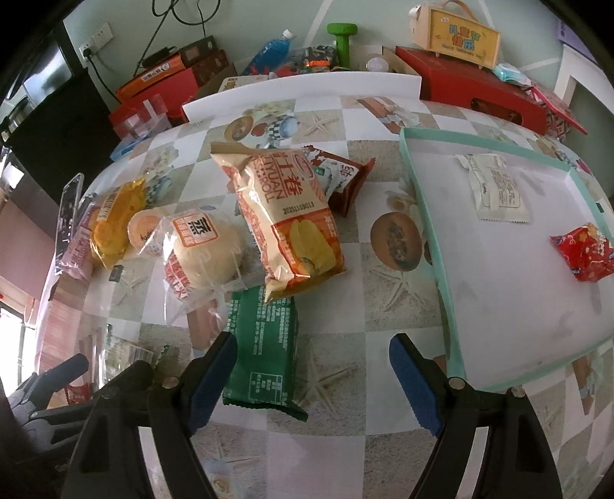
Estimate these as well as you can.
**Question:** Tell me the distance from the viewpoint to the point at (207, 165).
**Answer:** Around 0.243 m.

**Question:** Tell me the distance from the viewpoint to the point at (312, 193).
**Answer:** Around 0.127 m.

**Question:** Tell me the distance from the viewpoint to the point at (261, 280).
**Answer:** Around 0.149 m.

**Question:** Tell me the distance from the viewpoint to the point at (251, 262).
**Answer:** Around 0.159 m.

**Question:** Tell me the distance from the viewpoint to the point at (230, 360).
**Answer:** Around 0.101 m.

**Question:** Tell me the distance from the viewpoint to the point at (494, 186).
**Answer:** Around 0.157 m.

